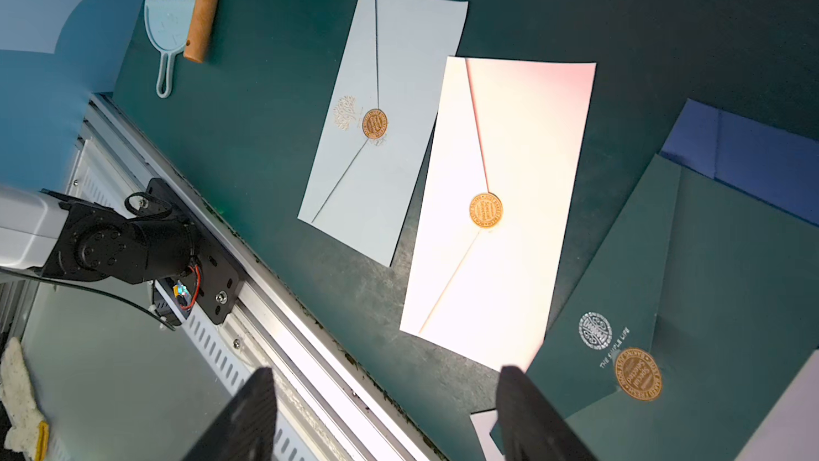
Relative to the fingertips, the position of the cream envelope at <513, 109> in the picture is higher.
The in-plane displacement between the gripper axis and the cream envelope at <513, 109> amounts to 100 mm right and 6 mm up.
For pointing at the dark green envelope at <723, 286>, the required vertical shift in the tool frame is down.
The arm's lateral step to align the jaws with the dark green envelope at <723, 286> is 206 mm right.
